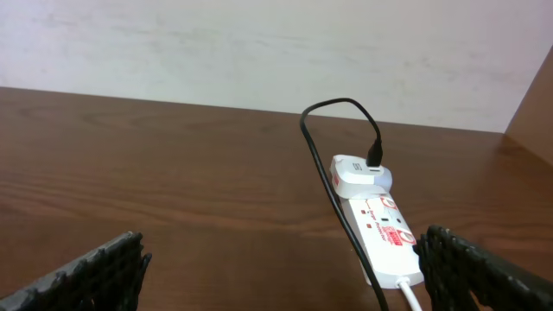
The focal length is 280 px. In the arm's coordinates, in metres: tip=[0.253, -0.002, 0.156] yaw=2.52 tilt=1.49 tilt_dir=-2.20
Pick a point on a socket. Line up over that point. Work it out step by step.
Socket: pixel (386, 232)
Where the gripper would land: below the picture
Error right in the picture ≈ 0.136 m
Error up in the picture ≈ 0.161 m
Picture right, in the arm's axes = (cos(yaw), sin(yaw)) = (cos(2.52), sin(2.52)) = (-0.813, 0.582)
Picture up, in the arm's axes = (-sin(yaw), cos(yaw)) = (-0.582, -0.813)
Move = error right × picture right + error up × picture up = 0.136 × (-0.813, 0.582) + 0.161 × (-0.582, -0.813) = (-0.204, -0.052) m
Goal = tip + move = (0.253, -0.002) + (-0.204, -0.052) = (0.049, -0.054) m
Distance to move = √((-0.204)² + (-0.052)²) = 0.211 m
Lined up already (within 0.02 m)? 0.211 ≥ 0.02, so no
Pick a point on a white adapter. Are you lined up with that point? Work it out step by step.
White adapter: pixel (359, 175)
Where the gripper would land: below the picture
Error right in the picture ≈ 0.113 m
Error up in the picture ≈ 0.222 m
Picture right, in the arm's axes = (cos(yaw), sin(yaw)) = (cos(2.52), sin(2.52)) = (-0.813, 0.582)
Picture up, in the arm's axes = (-sin(yaw), cos(yaw)) = (-0.582, -0.813)
Move = error right × picture right + error up × picture up = 0.113 × (-0.813, 0.582) + 0.222 × (-0.582, -0.813) = (-0.221, -0.115) m
Goal = tip + move = (0.253, -0.002) + (-0.221, -0.115) = (0.032, -0.117) m
Distance to move = √((-0.221)² + (-0.115)²) = 0.249 m
Lined up (within 0.02 m)? 0.249 ≥ 0.02, so no
